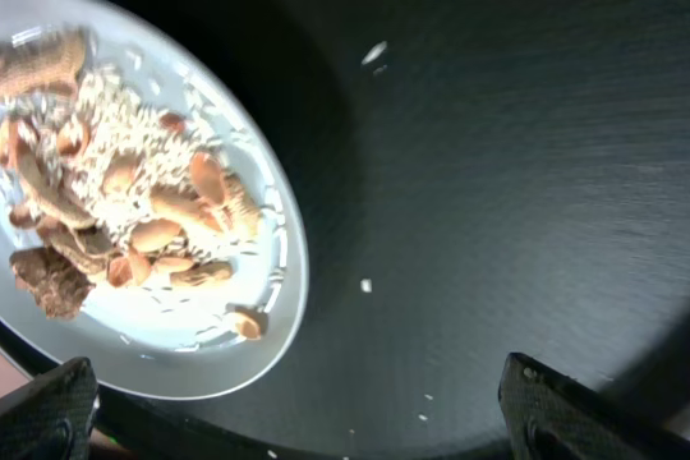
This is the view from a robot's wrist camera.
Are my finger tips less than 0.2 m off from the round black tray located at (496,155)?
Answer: Yes.
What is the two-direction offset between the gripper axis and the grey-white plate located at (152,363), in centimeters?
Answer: Left 8.0 cm; down 9.1 cm.
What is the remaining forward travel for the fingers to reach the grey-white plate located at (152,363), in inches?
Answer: 3.9 in.
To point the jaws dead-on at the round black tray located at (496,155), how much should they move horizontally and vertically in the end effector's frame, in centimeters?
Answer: Right 6.4 cm; up 3.5 cm.
